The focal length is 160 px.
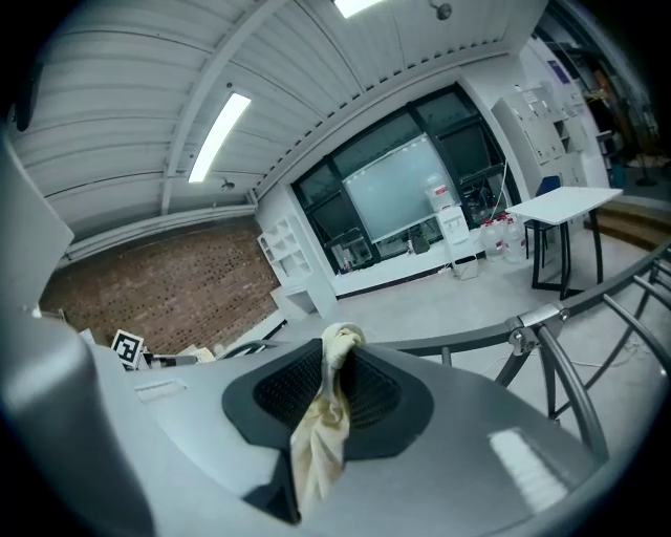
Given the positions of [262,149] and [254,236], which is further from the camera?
[254,236]

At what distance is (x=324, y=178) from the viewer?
276.8cm

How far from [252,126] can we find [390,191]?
2190 mm

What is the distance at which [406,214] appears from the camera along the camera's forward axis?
236.0 cm

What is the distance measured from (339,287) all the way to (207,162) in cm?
274.1

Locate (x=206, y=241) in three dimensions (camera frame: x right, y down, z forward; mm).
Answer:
(-2227, -381, 2323)

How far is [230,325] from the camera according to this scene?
7.397 feet

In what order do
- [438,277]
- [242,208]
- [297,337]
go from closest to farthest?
[438,277] → [297,337] → [242,208]

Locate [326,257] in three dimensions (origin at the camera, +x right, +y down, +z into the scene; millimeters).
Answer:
(-130, -121, 3157)

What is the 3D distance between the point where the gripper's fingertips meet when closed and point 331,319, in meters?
2.421

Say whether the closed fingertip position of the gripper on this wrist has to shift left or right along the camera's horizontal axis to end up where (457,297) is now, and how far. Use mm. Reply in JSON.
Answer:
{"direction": "right", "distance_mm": 1313}

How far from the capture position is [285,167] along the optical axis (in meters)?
2.519

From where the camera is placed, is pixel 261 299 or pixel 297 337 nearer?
pixel 297 337

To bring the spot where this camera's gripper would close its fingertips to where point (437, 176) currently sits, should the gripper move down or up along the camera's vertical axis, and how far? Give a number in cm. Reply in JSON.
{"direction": "up", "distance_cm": 110.2}

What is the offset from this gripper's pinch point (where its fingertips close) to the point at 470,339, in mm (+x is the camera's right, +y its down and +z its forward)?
(182, 44, 46)

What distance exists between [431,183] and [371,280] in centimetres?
170.8

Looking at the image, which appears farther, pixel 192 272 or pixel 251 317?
pixel 251 317

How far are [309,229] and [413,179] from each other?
2024 millimetres

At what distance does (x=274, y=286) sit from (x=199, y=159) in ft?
8.486

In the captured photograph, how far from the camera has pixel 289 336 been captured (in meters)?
2.463

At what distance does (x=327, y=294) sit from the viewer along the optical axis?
9.199 feet

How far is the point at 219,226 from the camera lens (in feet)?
8.557

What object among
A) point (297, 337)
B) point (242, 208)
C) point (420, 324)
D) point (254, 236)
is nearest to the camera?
point (420, 324)

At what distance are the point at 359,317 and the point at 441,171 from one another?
247.5 cm

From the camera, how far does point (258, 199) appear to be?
3047 millimetres

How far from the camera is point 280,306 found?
297.0 cm

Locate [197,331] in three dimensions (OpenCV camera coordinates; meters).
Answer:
(-2.014, 1.021, 1.813)
